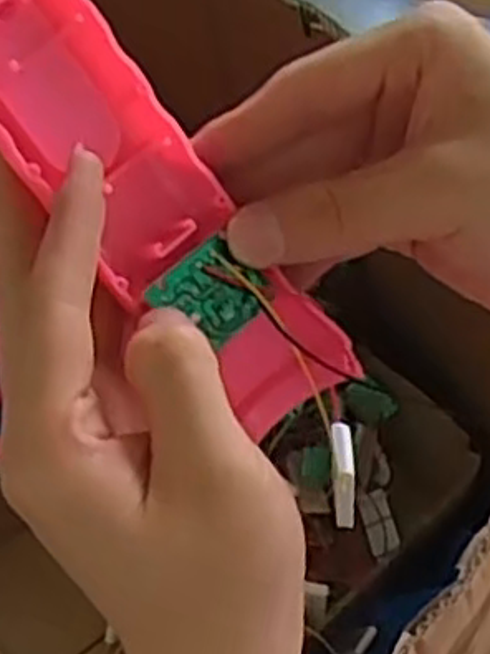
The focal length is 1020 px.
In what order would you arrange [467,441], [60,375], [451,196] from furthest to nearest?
[467,441] > [451,196] > [60,375]

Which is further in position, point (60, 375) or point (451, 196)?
point (451, 196)

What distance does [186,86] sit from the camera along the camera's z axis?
2.718 feet

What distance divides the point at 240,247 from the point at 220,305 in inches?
0.66

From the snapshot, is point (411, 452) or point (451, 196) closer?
point (451, 196)

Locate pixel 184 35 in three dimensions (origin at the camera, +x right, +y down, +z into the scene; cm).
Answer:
(-4.4, -21.5, 79.7)

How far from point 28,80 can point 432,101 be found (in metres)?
0.11

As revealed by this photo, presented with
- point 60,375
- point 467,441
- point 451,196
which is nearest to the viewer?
point 60,375

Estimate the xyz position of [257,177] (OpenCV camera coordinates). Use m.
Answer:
(0.004, -0.043, 0.305)

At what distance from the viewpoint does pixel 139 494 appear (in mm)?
238

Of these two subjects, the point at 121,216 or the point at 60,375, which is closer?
the point at 60,375

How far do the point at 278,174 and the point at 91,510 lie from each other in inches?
4.72

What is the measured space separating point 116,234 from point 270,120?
5.3 centimetres

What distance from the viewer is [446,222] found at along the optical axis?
27.4cm

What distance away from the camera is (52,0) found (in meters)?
0.28

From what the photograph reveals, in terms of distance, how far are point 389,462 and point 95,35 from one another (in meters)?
0.51

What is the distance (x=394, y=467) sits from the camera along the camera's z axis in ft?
2.41

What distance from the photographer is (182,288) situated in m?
0.28

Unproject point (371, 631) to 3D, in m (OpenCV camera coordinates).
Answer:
(0.079, 0.190, 0.618)

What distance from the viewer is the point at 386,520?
27.26 inches

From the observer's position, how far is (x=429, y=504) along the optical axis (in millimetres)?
717

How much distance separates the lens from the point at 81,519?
0.782 feet
